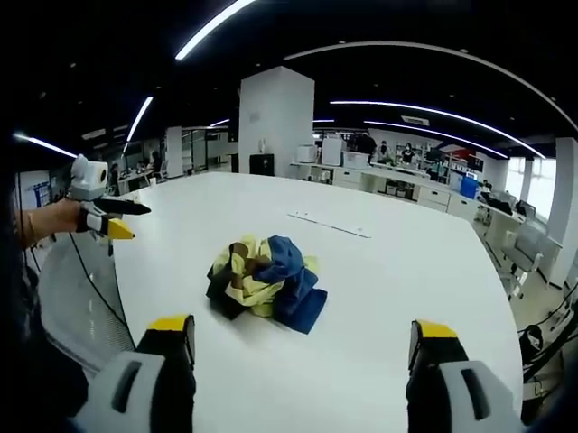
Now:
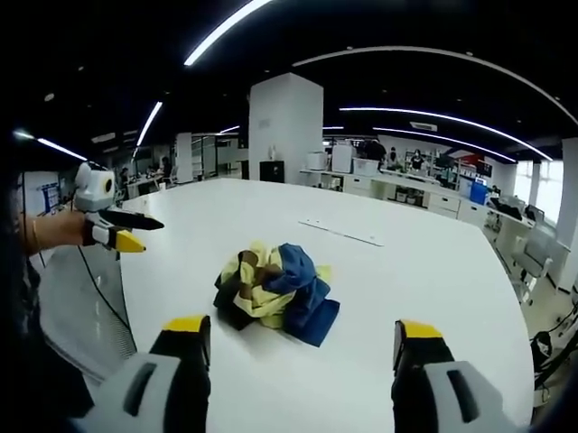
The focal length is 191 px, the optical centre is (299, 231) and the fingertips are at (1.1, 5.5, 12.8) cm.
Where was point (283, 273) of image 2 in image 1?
[272, 263]
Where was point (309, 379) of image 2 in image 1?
[299, 365]
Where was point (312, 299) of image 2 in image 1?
[300, 288]
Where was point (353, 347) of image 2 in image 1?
[341, 335]
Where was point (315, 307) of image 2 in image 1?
[303, 296]
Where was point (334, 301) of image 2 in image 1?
[322, 291]
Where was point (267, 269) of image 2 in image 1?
[257, 260]
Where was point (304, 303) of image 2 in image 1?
[293, 292]
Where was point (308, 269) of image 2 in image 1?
[296, 259]
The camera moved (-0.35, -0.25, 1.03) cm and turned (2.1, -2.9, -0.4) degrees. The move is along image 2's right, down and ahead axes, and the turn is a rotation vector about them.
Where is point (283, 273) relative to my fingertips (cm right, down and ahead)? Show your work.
Match in image 1: (272, 263)
Lens distortion: small
Without the rotation = (272, 263) rotated by (-2.1, 2.9, 0.4) degrees = (281, 270)
Shift in y = 270 - 273 = -3 px, too small to triangulate
Depth by eye ≈ 26.1 cm
Right of the camera = (x - centre x) · depth / focal length = (283 - 299) · 26.1 / 191 = -2.2 cm
Down from the camera = (y - centre y) · depth / focal length = (273 - 231) · 26.1 / 191 = 5.7 cm
Offset = (right, down, depth) - fingertips = (-2.2, 5.7, 26.1) - (1.1, 5.5, 12.8) = (-3.3, 0.2, 13.3) cm
If I closed now, would that point be between the fingertips? no
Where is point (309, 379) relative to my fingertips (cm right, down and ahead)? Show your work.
Match in image 1: (299, 365)
Lens distortion: too large to triangulate
Depth by eye ≈ 17.6 cm
Right of the camera ≈ 1.2 cm
Down from the camera ≈ 17.4 cm
Offset = (right, down, depth) - fingertips = (1.2, 17.4, 17.6) - (1.1, 5.5, 12.8) = (0.1, 11.9, 4.8) cm
If I closed now, would that point be between the fingertips? no
